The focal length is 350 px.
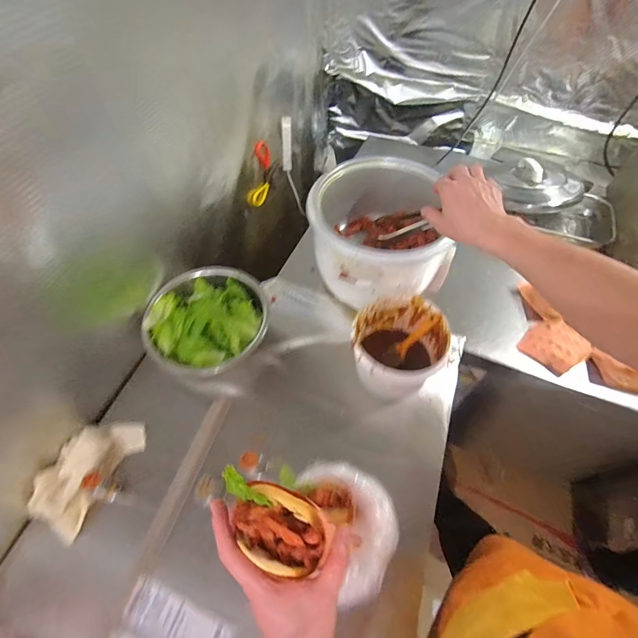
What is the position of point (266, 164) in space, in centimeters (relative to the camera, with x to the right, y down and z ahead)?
(-16.7, -48.8, 109.7)

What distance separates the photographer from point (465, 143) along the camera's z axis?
4.285 ft

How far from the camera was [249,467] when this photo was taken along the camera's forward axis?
624 millimetres

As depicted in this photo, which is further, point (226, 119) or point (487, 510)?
point (487, 510)

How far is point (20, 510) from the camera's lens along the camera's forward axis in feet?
2.029

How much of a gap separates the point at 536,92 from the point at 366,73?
1.885 feet

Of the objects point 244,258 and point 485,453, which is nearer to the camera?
point 244,258

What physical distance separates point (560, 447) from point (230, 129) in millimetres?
1525

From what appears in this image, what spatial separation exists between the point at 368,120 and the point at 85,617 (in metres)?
1.653

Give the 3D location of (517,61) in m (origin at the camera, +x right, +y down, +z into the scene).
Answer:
(0.605, -0.787, 1.064)

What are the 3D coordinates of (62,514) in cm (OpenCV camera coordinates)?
(-46.7, 35.5, 63.4)

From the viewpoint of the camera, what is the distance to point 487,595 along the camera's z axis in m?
0.496

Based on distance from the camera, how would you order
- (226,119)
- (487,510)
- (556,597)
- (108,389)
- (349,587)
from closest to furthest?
(556,597)
(349,587)
(108,389)
(226,119)
(487,510)

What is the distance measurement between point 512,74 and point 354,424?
46.81 inches

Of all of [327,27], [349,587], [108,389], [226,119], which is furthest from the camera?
[327,27]

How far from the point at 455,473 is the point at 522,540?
29.6cm

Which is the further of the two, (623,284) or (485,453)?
(485,453)

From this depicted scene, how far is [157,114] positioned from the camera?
70.2cm

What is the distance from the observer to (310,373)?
0.925 metres

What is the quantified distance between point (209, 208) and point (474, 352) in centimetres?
75.0

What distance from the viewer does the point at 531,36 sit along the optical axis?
3.299 feet

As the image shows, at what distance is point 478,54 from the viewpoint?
3.639 feet

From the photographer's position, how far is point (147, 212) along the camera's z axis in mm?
759
